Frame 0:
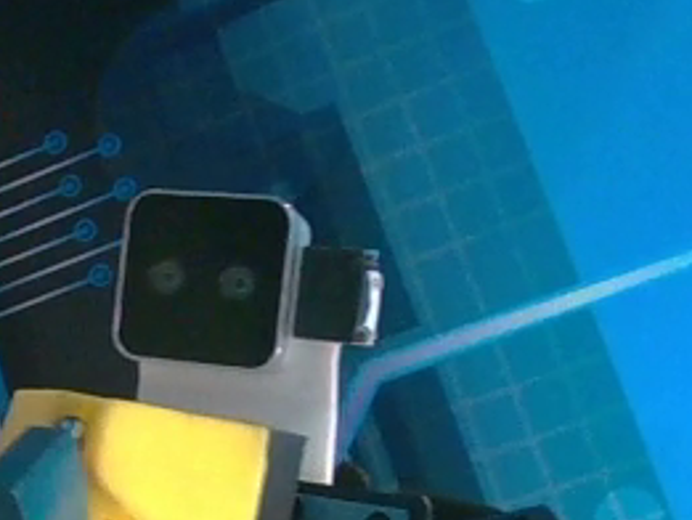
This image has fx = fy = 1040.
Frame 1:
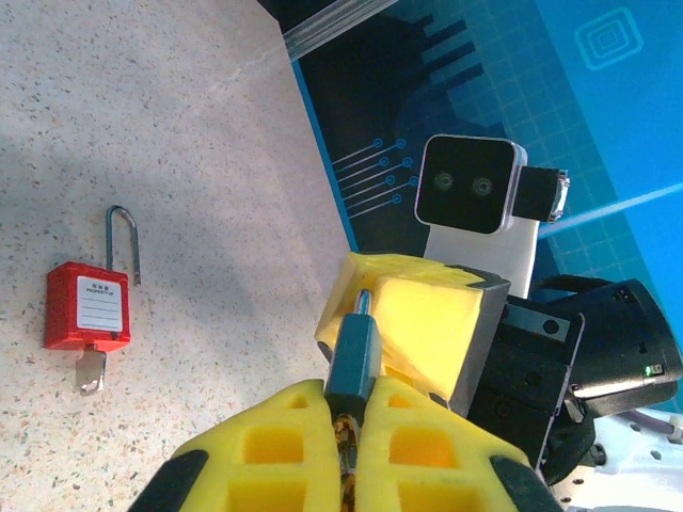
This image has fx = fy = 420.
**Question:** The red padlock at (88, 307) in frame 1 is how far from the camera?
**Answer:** about 22.9 cm

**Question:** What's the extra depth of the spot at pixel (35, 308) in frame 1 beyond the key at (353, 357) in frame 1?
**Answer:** about 13.6 cm

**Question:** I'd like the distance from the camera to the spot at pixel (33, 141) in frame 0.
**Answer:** about 78.9 cm

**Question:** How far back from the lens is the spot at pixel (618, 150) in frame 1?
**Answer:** about 61.5 cm

